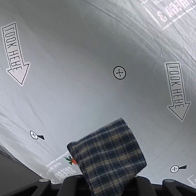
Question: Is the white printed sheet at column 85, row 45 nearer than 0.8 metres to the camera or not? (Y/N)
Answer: Y.

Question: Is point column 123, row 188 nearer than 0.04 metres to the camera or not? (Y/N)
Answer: N.

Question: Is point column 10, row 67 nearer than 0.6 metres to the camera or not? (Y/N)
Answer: Y.

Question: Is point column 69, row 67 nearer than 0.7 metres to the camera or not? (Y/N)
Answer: Y.

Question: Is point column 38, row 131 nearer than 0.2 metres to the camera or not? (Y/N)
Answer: N.

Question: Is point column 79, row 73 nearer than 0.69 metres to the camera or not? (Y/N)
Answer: Y.

